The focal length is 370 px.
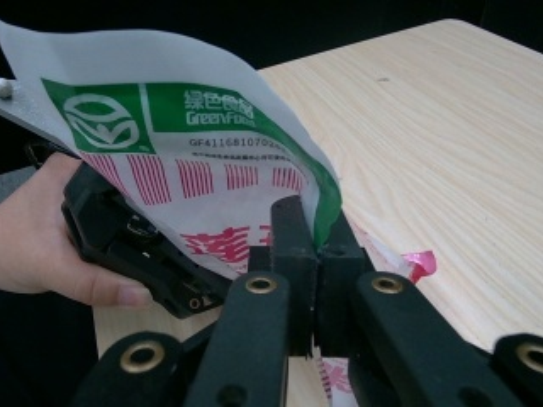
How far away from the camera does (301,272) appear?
3.15 inches

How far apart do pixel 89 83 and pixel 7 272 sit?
13.6cm

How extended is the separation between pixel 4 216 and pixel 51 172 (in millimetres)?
33

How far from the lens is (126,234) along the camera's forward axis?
0.559ft

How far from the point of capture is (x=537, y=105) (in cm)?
40.4

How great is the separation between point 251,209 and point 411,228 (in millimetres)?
212

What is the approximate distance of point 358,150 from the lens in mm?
371

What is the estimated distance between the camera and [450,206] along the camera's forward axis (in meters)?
0.312

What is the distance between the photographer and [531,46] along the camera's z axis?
1.294 m

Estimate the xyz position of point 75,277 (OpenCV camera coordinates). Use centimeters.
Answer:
(-9.4, 3.5, 17.6)

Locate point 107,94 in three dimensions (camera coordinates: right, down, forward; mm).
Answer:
(-48, -32, 108)

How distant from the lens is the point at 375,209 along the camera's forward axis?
0.316 m

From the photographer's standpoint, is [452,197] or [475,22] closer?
[452,197]

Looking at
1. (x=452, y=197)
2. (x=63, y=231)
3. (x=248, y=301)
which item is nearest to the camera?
(x=248, y=301)

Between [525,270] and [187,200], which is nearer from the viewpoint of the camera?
[187,200]

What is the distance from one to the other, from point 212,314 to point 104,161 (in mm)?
163

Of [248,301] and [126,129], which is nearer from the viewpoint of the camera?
[248,301]

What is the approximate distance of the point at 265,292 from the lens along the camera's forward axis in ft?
0.229

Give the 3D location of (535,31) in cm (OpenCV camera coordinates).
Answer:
(91.0, -59.4, 126.5)

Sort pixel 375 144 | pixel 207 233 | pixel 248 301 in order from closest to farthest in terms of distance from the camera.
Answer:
pixel 248 301 → pixel 207 233 → pixel 375 144

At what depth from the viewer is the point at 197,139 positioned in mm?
98

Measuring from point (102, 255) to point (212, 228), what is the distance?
0.067 m

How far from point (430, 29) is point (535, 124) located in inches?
10.17
